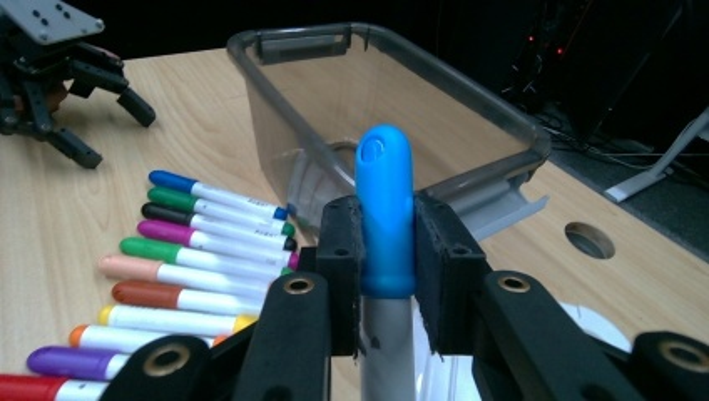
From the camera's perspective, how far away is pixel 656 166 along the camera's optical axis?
5.170 ft

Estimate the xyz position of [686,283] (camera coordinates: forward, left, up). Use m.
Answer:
(0.343, -0.315, -0.078)

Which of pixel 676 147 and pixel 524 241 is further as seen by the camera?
pixel 676 147

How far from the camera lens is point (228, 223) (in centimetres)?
30.6

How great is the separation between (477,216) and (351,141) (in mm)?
237

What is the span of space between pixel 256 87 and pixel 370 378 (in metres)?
0.206

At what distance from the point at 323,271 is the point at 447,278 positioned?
0.025 metres

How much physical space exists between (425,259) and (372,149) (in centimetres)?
3.9

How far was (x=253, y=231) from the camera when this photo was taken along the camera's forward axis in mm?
301

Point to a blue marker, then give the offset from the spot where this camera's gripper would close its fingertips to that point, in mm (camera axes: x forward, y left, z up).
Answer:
(385,251), offset (-16, 0, -7)

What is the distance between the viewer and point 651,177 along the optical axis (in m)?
1.568

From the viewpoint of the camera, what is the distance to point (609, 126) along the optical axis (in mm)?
1834

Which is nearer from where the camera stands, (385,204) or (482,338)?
(482,338)

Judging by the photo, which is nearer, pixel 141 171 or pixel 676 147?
pixel 141 171

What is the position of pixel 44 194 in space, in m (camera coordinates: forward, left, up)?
(0.317, 0.272, 0.005)

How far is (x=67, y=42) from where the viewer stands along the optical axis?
306 mm

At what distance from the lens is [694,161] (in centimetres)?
165.5

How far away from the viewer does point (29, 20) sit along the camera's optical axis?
11.04 inches
